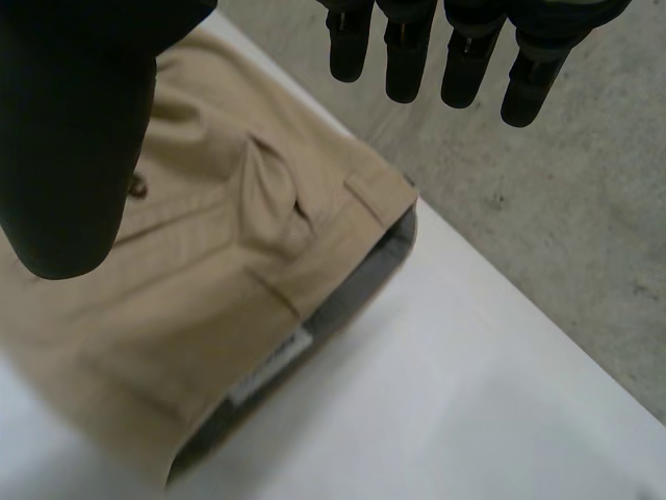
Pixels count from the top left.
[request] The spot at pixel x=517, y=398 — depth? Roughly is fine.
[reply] 368 mm
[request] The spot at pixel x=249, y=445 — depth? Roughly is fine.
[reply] 203 mm
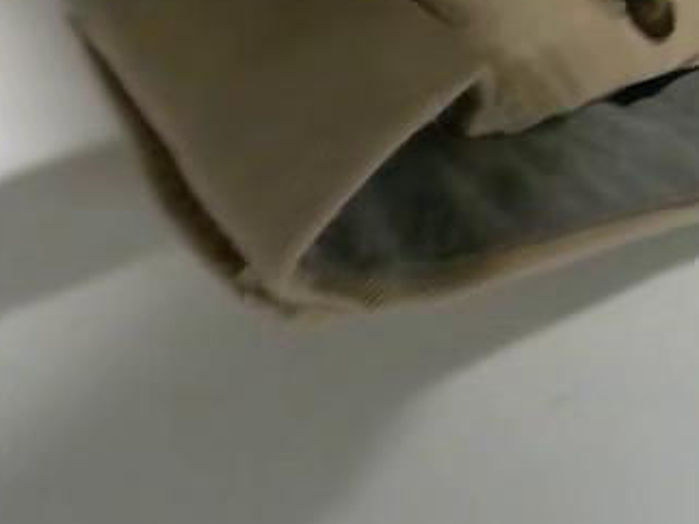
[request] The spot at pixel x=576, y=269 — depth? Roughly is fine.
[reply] 184 mm
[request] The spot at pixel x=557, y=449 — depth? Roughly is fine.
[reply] 163 mm
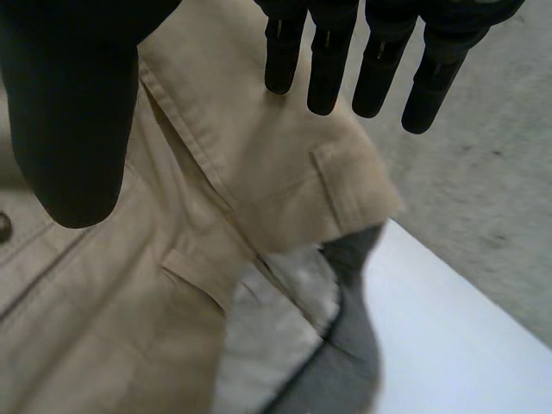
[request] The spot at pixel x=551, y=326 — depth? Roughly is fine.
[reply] 446 mm
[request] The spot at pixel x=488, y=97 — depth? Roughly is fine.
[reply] 467 mm
